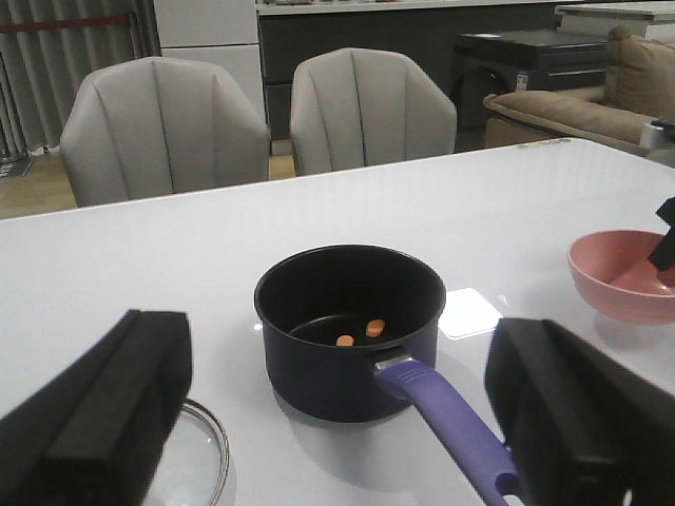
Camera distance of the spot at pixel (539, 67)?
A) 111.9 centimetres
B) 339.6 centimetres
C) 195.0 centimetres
C)
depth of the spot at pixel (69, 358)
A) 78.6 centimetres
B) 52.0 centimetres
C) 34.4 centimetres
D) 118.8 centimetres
B)
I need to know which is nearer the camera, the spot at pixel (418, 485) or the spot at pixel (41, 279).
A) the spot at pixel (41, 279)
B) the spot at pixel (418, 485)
B)
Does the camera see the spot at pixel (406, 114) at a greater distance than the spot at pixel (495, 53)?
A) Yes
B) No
B)
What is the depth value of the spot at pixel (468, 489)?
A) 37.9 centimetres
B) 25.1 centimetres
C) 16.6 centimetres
A)
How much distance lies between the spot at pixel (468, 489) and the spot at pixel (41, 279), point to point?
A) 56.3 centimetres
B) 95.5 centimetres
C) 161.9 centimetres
A)
